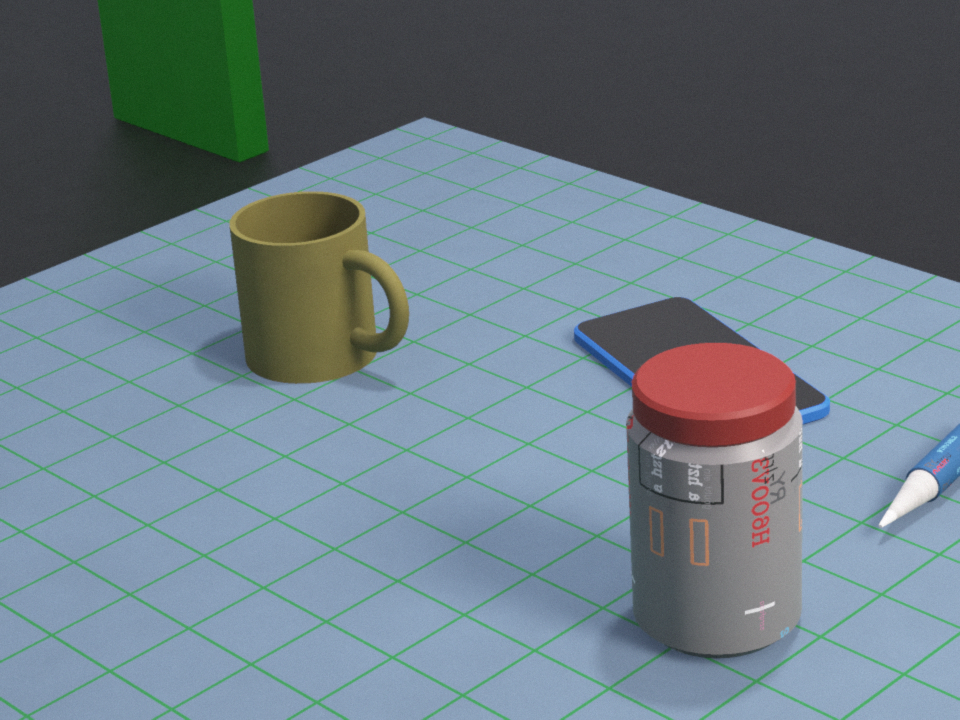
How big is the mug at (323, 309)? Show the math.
True span ≈ 10.2 cm
Opposite edges: (310, 191), (332, 379)
Span in pixels = √((332 - 310)² + (379 - 191)²) = 189 px
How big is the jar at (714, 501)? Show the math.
True span ≈ 12.7 cm
Opposite edges: (714, 343), (714, 657)
Span in pixels = 657 - 343 = 314 px
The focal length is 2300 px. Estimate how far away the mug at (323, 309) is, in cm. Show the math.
Depth = focal length × true span / span in pixels = 2300 × 10.2 / 189 = 124.1 cm
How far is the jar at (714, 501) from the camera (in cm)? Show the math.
Depth = focal length × true span / span in pixels = 2300 × 12.7 / 314 = 93.0 cm
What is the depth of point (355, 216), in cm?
118.5
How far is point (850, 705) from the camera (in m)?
0.90
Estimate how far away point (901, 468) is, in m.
1.06
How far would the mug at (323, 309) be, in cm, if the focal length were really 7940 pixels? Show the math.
Depth = focal length × true span / span in pixels = 7940 × 10.2 / 189 = 428.5 cm
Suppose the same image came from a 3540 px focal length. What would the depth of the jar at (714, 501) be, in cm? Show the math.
Depth = focal length × true span / span in pixels = 3540 × 12.7 / 314 = 143.2 cm
